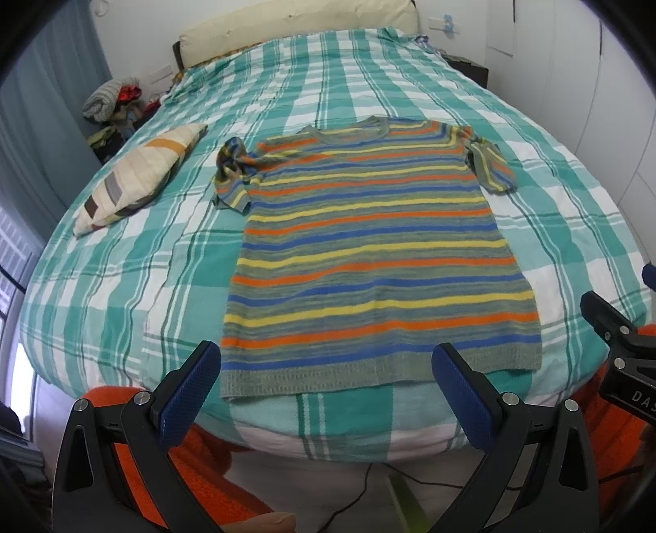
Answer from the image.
From the camera's point of view, is the spot at (458, 249) or the checked bed at (123, 262) farther away?
checked bed at (123, 262)
Could you estimate how far the spot at (268, 334) is from the camera (cm)? Number only.
27
From where this photo was taken, how far away is the spot at (504, 194) (cm)? Number only.
34
